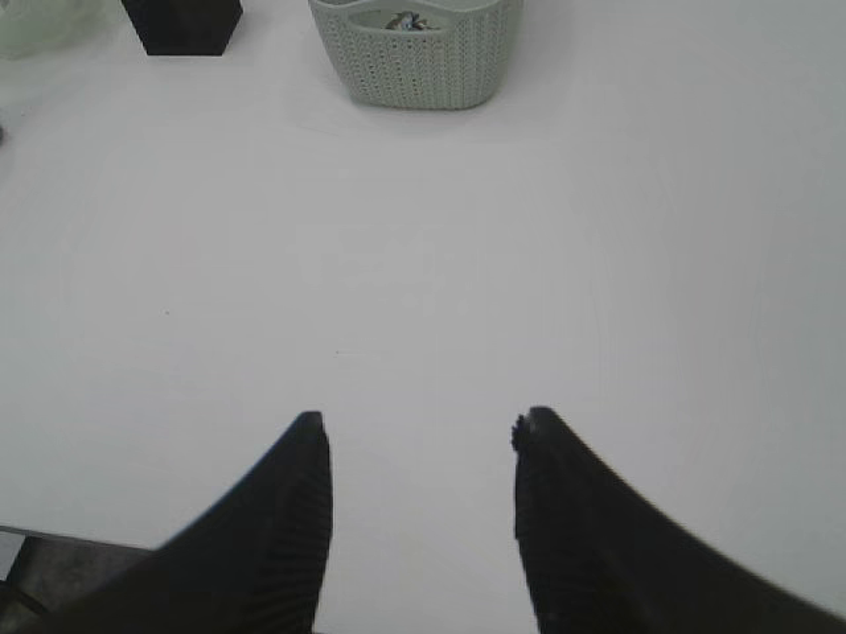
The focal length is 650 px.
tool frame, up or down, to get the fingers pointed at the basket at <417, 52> up
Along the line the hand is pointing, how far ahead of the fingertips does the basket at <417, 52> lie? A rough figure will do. 39 cm
